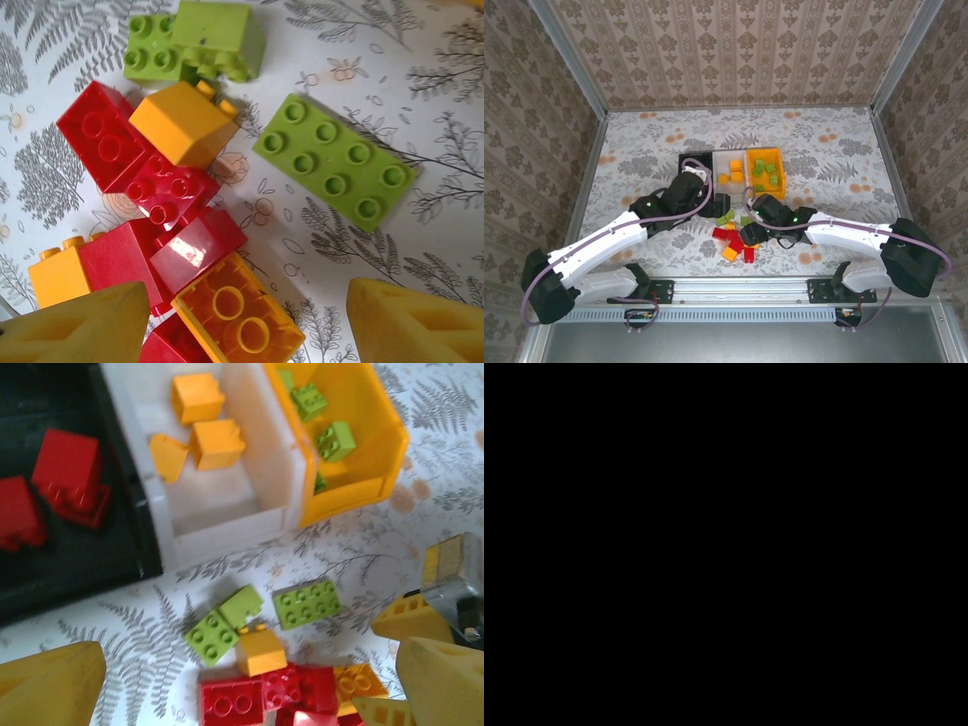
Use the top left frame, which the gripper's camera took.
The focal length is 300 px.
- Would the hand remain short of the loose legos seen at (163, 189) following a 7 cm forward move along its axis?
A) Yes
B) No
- B
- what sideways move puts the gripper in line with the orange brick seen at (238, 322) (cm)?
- 0.3 cm left
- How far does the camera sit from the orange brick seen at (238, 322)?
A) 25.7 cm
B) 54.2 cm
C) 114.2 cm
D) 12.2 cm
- D
